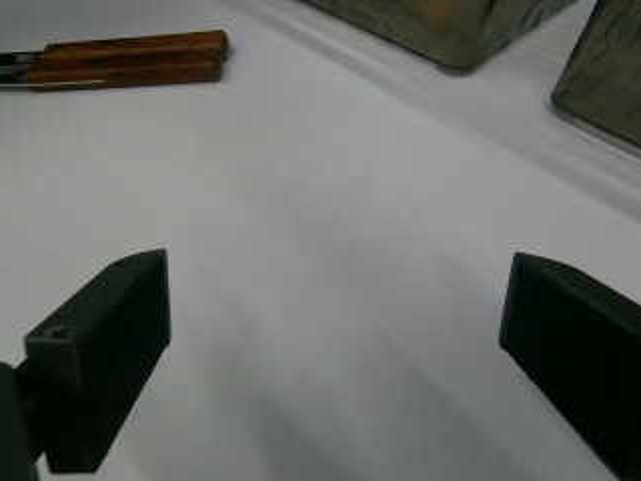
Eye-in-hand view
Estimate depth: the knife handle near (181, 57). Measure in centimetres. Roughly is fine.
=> Depth: 21 cm.
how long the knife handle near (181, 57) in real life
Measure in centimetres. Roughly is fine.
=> Roughly 10 cm.
